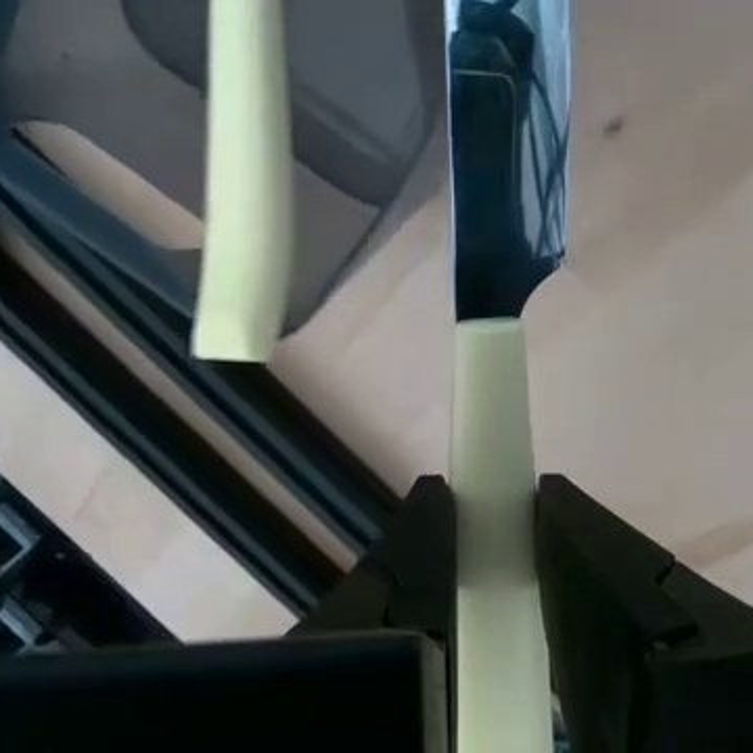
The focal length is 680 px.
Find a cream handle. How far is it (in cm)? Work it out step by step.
Pixel: (247, 187)
Endpoints: (207, 178), (291, 182)
Size in pixels = √((291 − 207)² + (182 − 178)²) = 84 px
Real size ≈ 1.7 cm
Depth = focal length × real size / size in pixels = 680 × 1.7 / 84 = 13.8 cm
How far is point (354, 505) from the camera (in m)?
0.25
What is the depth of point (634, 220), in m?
0.19
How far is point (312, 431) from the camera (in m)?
0.26
